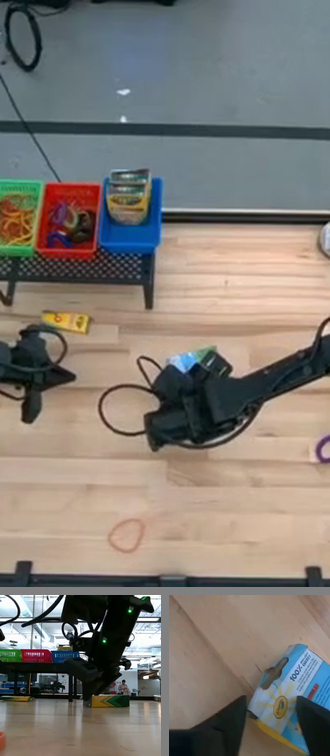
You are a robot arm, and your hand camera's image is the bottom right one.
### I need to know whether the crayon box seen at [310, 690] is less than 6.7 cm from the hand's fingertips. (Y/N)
Y

